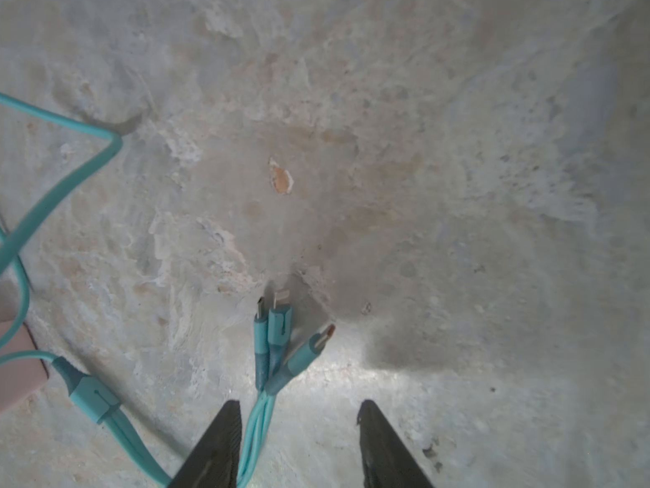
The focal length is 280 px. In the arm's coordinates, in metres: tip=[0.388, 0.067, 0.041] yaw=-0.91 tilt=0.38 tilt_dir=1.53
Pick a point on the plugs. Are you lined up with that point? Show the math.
Plugs: pixel (278, 329)
Spot straight below the gripper: (317, 369)
Offset right in the image ≈ -0.015 m
Offset up in the image ≈ 0.018 m
Image right, in the arm's axes = (cos(yaw), sin(yaw)) = (cos(-0.91), sin(-0.91)) = (0.614, -0.790)
Image up, in the arm's axes = (-sin(yaw), cos(yaw)) = (0.790, 0.614)
Move = offset right * image right + offset up * image up = -0.015 * (0.614, -0.790) + 0.018 * (0.790, 0.614) = (0.005, 0.023) m
New position = tip + move = (0.388, 0.067) + (0.005, 0.023) = (0.393, 0.090) m
Length of the move = sqrt(0.005^2 + 0.023^2) = 0.024 m
Lined up (within 0.02 m)? 0.024 >= 0.02, so no
